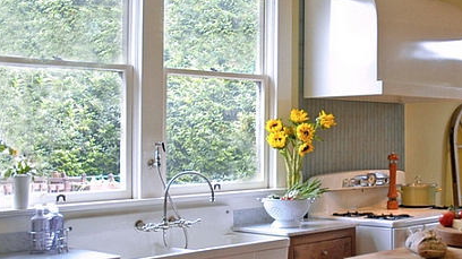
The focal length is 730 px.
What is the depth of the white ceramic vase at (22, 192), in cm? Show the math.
Edges: (21, 174), (21, 210)
Actual size ≈ 17.1 cm
Size in pixels = 210 - 174 = 36 px
Distance = focal length · actual size / size in pixels = 730 · 17.1 / 36 = 346.8 cm
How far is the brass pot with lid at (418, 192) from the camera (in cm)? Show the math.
Edges: (399, 191), (437, 191)
Actual size ≈ 29.3 cm
Size in pixels = 437 - 399 = 38 px
Distance = focal length · actual size / size in pixels = 730 · 29.3 / 38 = 562.9 cm
